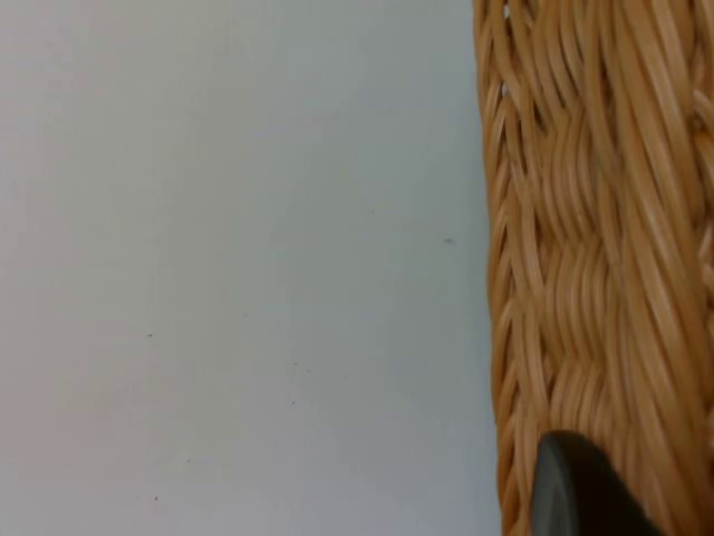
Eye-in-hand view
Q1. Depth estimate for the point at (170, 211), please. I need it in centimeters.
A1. I'd say 27.3 cm.

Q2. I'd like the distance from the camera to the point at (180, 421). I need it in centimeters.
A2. I'd say 26.1 cm.

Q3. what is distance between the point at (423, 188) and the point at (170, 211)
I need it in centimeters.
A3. Straight line: 12.7 cm.

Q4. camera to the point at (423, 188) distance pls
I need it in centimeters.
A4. I'd say 34.0 cm.

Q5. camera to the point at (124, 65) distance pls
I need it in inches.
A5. It's about 10.8 in away.

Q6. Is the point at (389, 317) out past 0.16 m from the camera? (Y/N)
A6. Y.

